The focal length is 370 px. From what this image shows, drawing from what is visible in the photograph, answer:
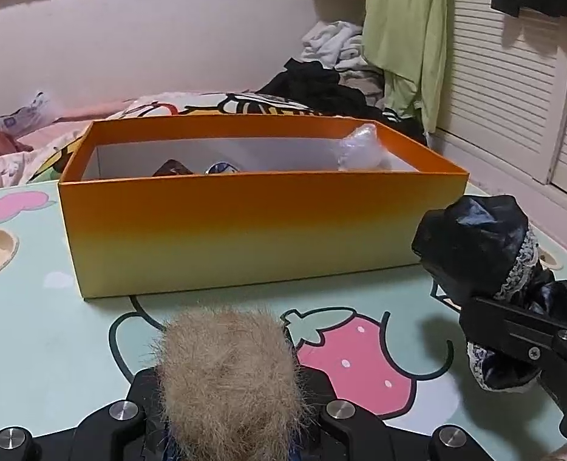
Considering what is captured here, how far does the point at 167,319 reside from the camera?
0.584 ft

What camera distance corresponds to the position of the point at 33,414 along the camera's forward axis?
11.4cm

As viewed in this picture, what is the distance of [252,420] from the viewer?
6.9 centimetres

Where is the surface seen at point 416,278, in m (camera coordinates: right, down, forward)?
(0.088, 0.030, 0.235)

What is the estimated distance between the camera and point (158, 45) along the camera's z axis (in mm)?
1233

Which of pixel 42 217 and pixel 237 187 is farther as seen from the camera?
pixel 42 217

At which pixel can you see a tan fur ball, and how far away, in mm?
(230, 402), 70 mm

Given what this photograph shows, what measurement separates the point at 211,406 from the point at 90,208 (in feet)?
0.399

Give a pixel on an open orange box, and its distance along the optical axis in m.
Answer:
(248, 232), 0.188 m

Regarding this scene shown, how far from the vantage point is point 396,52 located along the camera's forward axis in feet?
3.741

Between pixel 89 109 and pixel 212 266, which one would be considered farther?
pixel 89 109

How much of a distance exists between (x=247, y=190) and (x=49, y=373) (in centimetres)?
12.6

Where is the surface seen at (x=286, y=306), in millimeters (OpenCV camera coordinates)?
(2, 40, 198)

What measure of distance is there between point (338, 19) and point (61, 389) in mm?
1662

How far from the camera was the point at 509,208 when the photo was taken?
0.446ft

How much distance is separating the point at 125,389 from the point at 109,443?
0.281ft

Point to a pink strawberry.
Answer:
(357, 360)

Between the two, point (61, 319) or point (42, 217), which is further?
point (42, 217)

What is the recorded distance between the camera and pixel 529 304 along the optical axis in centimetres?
12.7

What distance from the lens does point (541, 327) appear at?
0.374ft
